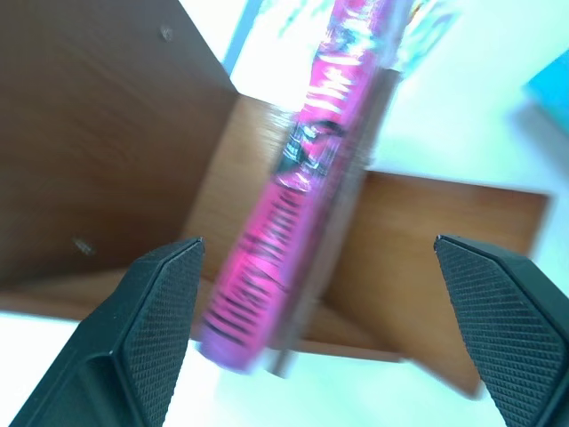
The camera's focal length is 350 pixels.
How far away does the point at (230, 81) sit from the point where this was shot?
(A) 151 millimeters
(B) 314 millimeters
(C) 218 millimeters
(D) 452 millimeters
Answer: (B) 314 millimeters
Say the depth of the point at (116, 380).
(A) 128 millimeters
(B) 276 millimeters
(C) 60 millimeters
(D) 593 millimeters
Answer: (C) 60 millimeters
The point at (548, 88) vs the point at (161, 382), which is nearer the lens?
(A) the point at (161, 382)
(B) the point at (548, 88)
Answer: (A) the point at (161, 382)
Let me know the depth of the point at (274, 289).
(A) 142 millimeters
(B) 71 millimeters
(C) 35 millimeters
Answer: (A) 142 millimeters
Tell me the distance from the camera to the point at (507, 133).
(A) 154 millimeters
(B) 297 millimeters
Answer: (B) 297 millimeters
